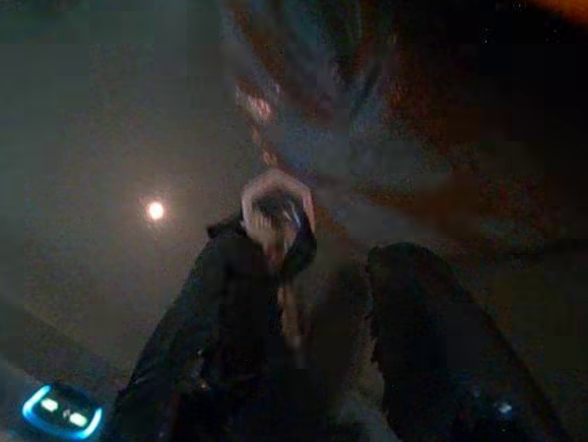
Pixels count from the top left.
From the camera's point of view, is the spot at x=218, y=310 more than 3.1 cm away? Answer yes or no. yes
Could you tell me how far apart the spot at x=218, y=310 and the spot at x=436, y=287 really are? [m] 0.040 m
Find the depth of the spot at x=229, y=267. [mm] 80 mm
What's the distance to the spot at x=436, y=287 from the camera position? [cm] 7.6 cm
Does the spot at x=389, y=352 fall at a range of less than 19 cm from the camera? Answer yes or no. yes
